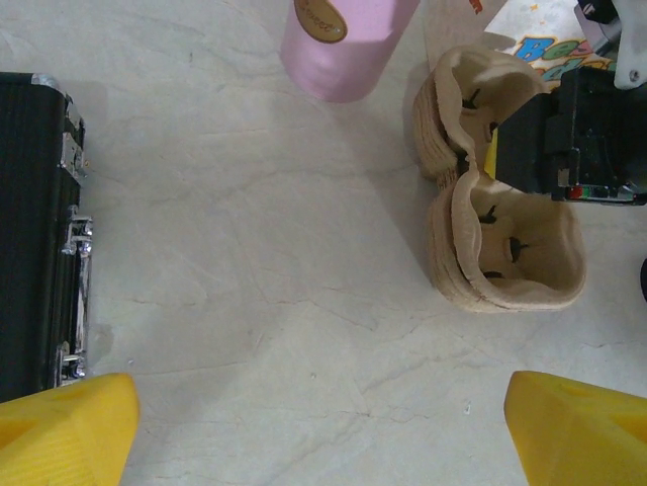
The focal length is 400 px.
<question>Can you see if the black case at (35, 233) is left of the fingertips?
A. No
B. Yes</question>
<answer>B.</answer>
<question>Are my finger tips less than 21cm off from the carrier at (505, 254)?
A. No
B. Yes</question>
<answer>A.</answer>
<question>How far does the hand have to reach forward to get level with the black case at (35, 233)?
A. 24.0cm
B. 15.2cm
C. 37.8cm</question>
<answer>B.</answer>
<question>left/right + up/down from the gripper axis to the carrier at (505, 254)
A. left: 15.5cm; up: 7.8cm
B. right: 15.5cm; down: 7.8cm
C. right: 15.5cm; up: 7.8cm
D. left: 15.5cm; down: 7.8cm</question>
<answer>B.</answer>
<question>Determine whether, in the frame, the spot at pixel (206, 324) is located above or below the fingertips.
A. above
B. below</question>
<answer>A.</answer>
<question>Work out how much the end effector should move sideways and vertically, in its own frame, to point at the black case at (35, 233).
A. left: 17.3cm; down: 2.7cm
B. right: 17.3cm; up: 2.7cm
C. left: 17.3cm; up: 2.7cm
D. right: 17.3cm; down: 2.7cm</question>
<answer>A.</answer>
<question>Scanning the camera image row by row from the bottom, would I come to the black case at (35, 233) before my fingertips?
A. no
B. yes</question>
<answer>A.</answer>
